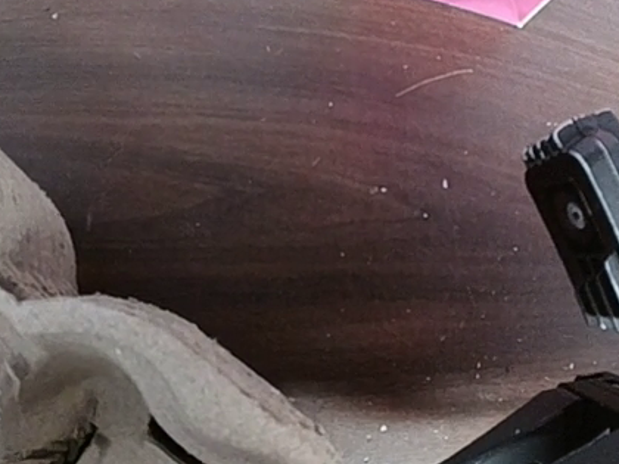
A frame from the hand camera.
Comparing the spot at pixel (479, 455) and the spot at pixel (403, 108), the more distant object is the spot at pixel (403, 108).
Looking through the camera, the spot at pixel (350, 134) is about 24.4 centimeters away.
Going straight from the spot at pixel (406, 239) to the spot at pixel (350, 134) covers 5.9 centimeters.
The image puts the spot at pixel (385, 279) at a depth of 23.0 centimeters.
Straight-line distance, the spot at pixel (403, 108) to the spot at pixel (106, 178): 15.3 centimeters.
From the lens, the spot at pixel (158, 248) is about 21.5 centimeters away.
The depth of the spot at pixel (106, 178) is 21.8 centimeters.
